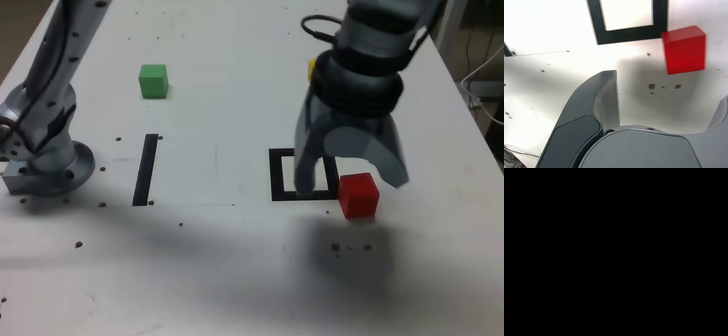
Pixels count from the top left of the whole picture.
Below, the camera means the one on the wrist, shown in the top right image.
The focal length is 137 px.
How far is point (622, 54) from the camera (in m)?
0.203
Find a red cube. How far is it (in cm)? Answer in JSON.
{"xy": [684, 49], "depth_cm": 14.5}
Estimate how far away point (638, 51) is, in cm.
19.5
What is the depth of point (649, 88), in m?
0.228
